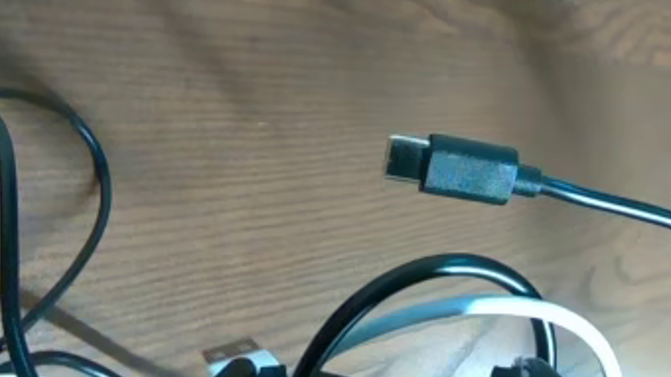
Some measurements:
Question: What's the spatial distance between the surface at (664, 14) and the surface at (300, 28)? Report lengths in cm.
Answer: 56.6

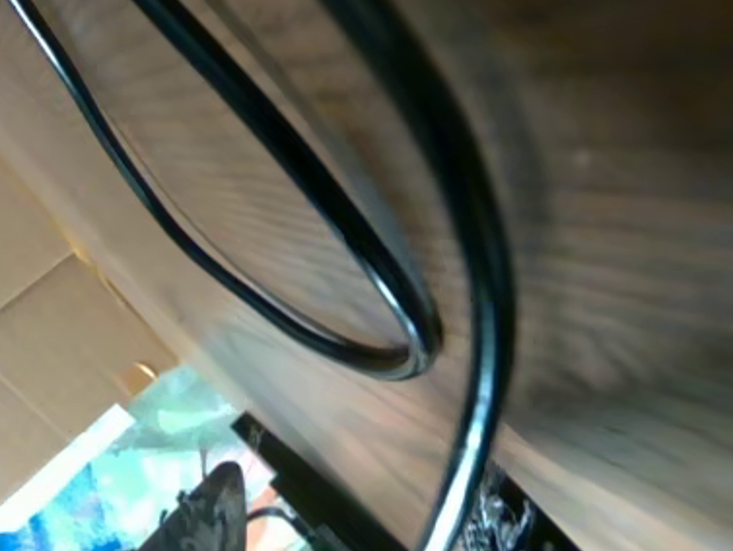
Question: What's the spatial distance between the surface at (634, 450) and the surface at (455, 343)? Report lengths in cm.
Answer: 2.8

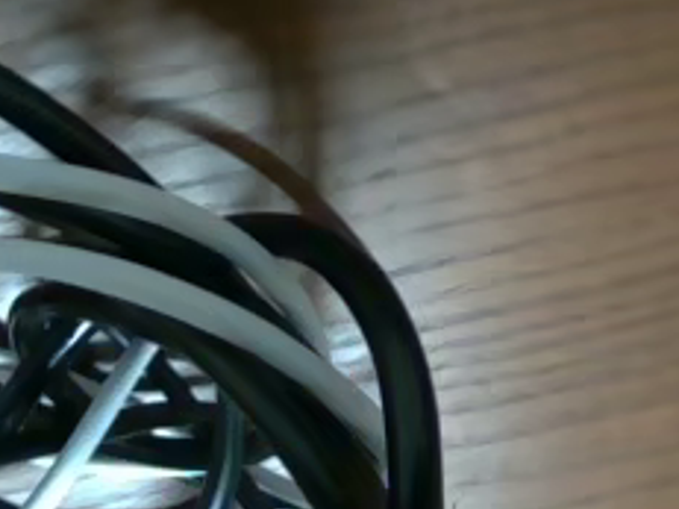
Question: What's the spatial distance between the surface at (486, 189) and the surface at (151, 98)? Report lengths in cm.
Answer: 5.0

